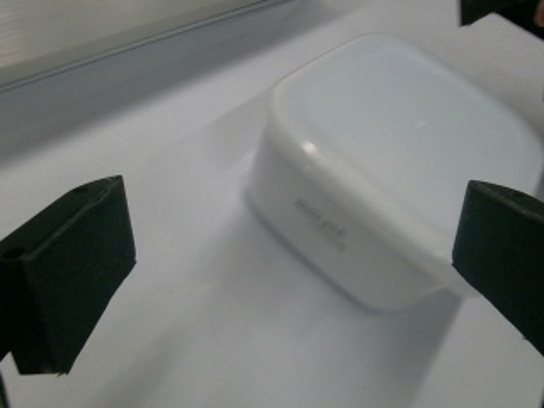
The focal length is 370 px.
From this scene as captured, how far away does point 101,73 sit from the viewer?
220mm

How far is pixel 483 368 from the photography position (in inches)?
7.08

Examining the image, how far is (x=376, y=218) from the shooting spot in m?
0.149

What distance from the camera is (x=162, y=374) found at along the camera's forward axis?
5.48 inches

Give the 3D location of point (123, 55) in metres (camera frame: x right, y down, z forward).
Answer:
(-0.095, -0.095, 0.234)

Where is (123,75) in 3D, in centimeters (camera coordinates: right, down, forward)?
(-9.1, -7.9, 22.5)

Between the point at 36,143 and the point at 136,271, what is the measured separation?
0.281 feet

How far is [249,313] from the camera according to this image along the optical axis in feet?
0.533

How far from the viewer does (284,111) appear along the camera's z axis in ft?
0.535

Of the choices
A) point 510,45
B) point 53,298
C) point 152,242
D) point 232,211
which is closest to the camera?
point 53,298

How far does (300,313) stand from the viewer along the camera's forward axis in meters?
0.169

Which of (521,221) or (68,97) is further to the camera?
(68,97)

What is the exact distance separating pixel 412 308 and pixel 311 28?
24.8 cm

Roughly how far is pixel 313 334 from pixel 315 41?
24.3 centimetres

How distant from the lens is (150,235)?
17.0 cm

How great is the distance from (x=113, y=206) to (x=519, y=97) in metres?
0.400

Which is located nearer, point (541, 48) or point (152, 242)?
point (152, 242)

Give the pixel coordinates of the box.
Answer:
(402,170)
